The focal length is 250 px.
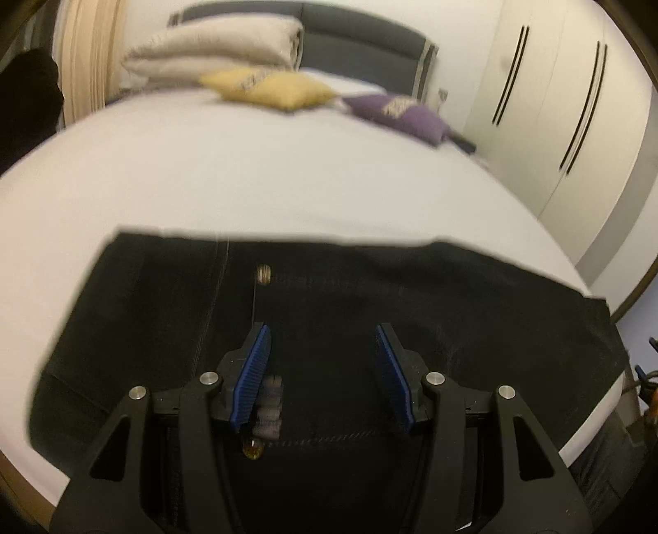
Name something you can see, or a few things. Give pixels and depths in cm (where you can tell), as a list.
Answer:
- smooth white cloth bedsheet (247,185)
- shiny metal rivet (263,274): 17.1 cm

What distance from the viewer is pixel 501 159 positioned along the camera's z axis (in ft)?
4.363

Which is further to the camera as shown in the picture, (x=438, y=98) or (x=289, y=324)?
(x=438, y=98)

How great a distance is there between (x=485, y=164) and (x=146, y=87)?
7.340 ft

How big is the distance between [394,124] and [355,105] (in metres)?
0.177

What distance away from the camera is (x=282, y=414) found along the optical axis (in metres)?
0.114

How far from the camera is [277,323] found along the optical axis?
0.152 meters

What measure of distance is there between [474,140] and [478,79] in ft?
1.847

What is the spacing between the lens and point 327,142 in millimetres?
530

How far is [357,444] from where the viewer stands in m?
0.109

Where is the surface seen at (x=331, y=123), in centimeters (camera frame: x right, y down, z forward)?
(2.0, -44.1, 68.6)

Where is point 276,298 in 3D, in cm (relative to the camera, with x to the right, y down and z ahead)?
(-3.2, 2.0, 16.3)

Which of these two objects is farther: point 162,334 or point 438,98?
point 438,98

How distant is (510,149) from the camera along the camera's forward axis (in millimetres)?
1226

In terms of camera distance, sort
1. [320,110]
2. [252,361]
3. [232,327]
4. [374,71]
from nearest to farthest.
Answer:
[252,361] → [232,327] → [320,110] → [374,71]

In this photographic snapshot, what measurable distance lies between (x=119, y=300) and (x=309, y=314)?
0.133 m

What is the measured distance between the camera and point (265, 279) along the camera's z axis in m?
0.170

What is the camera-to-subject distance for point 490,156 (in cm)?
143.1
